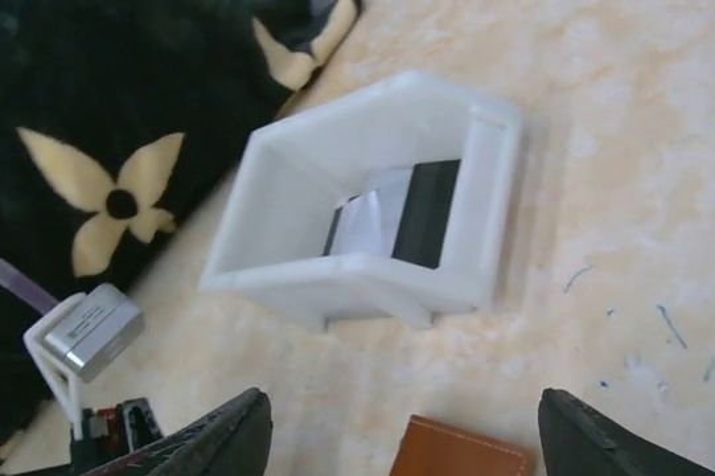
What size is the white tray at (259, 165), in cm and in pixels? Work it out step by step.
Real span ≈ 15.5 cm
Edges: (337, 319), (419, 72)
Span in the image = √((419 − 337)² + (319 − 72)²) = 260 px
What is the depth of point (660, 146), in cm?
29.0
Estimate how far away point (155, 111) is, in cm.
47.0
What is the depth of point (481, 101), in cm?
31.1
